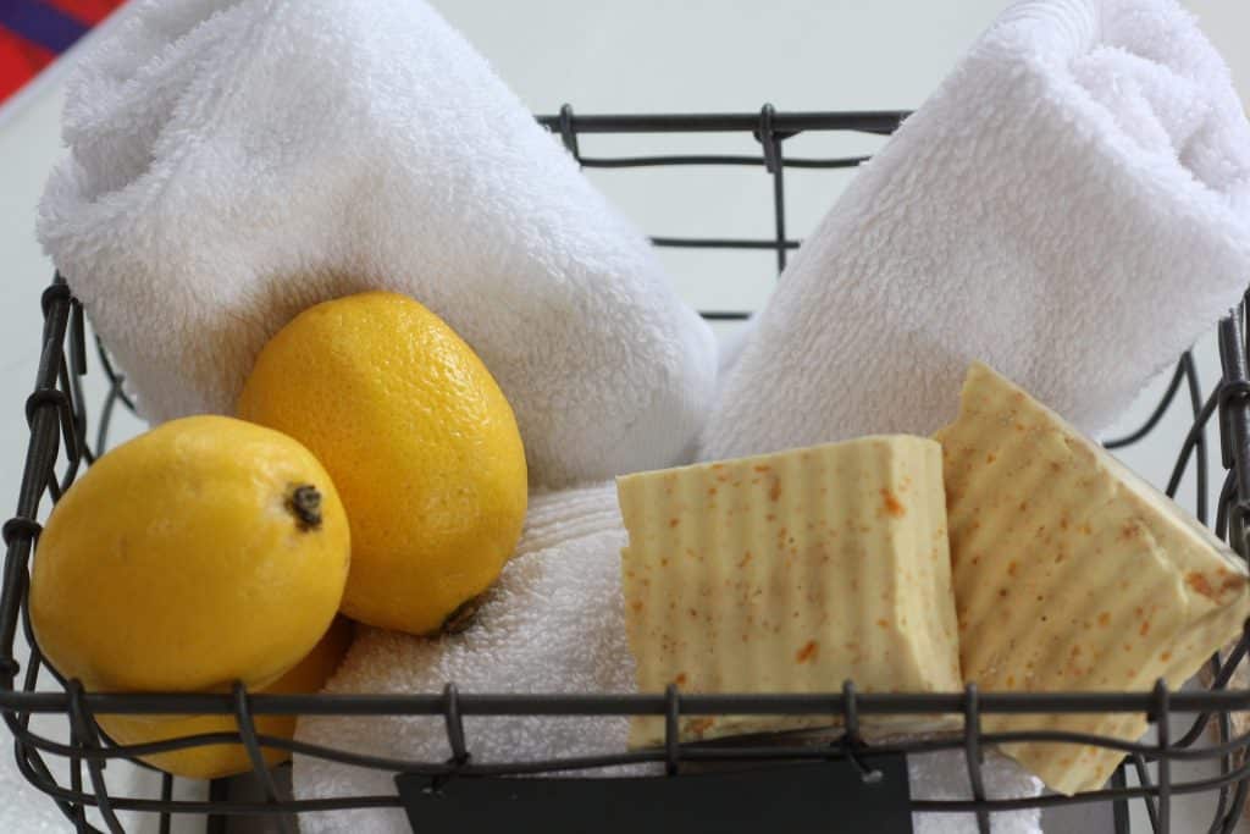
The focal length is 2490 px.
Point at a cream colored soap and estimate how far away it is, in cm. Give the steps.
Position in the image: (789, 579)
Edges: (626, 607), (946, 552)
Apparent size = sqrt((946 - 626)**2 + (607 - 552)**2) = 325 px
True size ~ 6.7 cm
Distance = focal length * true size / apparent size = 2490 * 6.7 / 325 = 51.3 cm
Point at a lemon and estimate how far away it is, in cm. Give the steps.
Position in the image: (399, 451)
Edges: (333, 300), (469, 603)
Apparent size = sqrt((469 - 333)**2 + (603 - 300)**2) = 332 px
True size ~ 7.1 cm
Distance = focal length * true size / apparent size = 2490 * 7.1 / 332 = 53.2 cm
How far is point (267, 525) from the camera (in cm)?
49.0
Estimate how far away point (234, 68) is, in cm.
55.7
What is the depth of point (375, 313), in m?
0.55
